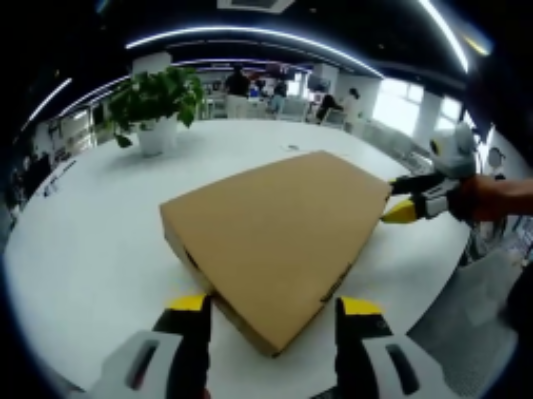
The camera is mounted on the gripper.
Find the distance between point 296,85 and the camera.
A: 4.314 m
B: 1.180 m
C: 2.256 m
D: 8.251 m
A
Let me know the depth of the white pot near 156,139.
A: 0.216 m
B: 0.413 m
B
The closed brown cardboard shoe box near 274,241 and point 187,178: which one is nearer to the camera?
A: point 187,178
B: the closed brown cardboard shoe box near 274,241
B
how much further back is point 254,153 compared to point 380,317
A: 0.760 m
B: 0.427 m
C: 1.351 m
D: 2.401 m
B
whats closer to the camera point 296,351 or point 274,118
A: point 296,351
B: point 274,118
A
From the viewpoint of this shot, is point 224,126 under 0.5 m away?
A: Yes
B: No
B
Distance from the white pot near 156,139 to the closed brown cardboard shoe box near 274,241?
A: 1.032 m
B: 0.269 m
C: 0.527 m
C
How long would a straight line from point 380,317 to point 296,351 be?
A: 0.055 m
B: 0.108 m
B
